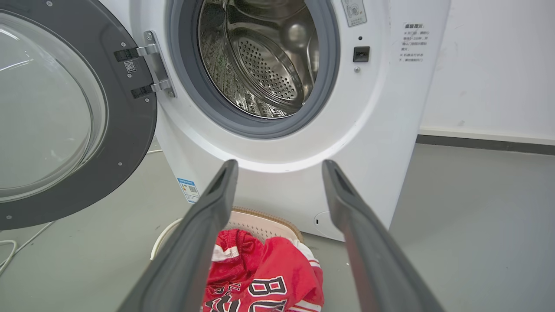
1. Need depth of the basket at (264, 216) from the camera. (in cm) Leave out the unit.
51.3
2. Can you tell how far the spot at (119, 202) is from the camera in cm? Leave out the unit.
84.0
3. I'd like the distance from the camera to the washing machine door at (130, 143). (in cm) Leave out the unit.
46.0
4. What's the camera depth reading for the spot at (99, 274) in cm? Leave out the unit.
58.9
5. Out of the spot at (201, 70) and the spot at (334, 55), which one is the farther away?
spot at (201, 70)
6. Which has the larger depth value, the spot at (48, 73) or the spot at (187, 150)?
spot at (187, 150)
